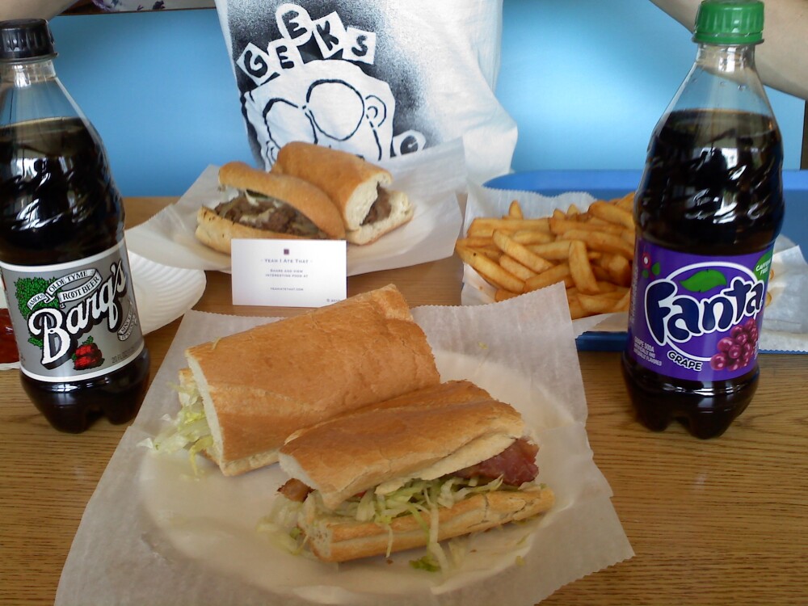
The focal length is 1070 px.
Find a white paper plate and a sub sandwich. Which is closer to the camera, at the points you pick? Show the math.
White paper plate: pixel (163, 291), depth ≈ 70.9 cm
Sub sandwich: pixel (296, 377), depth ≈ 53.9 cm
Depths: 53.9 < 70.9
Closer to the camera: sub sandwich
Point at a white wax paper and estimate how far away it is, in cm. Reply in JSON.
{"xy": [383, 254], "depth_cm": 79.6}
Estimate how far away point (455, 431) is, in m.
0.500
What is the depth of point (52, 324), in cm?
52.8
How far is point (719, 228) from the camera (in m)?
0.509
